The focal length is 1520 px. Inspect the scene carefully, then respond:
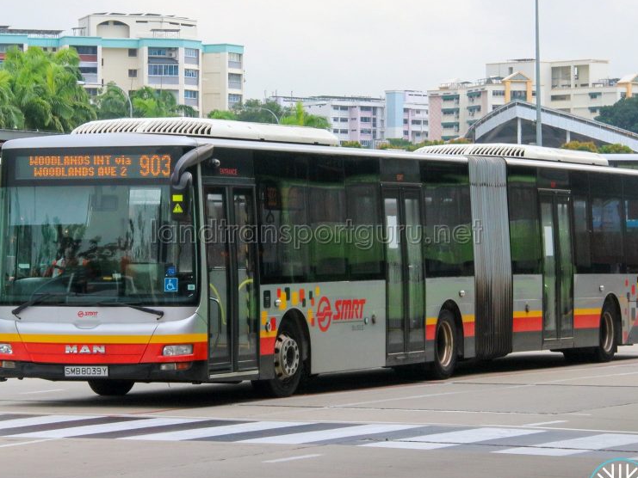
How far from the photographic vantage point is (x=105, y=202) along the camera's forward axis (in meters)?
17.3

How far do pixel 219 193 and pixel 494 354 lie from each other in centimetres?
735

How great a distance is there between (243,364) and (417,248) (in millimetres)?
4563

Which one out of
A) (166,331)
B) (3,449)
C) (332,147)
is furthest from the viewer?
(332,147)

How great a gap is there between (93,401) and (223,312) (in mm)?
2305

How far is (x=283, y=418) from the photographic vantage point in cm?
1621

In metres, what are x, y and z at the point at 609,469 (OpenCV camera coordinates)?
(2.36, 1.88, 12.39)

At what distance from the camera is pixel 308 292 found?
1908 centimetres

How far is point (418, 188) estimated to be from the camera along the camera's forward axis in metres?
21.8

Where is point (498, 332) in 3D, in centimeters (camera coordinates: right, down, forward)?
(275, 143, 2343)

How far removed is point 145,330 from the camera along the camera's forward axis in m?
16.9

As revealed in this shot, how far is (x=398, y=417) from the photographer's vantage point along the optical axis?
1631 cm

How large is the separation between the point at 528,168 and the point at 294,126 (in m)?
6.22

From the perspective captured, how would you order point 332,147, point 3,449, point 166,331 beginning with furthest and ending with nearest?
point 332,147 → point 166,331 → point 3,449

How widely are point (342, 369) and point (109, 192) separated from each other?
4.27m

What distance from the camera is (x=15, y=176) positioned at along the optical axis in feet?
58.0

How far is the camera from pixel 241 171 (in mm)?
18058

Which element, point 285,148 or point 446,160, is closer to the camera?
point 285,148

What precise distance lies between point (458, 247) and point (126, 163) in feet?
22.6

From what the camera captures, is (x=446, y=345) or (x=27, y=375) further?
(x=446, y=345)

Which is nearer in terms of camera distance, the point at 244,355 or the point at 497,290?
the point at 244,355

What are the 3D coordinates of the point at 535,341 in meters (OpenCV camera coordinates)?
(3.45, 1.64, 24.32)

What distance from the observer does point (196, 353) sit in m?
17.0
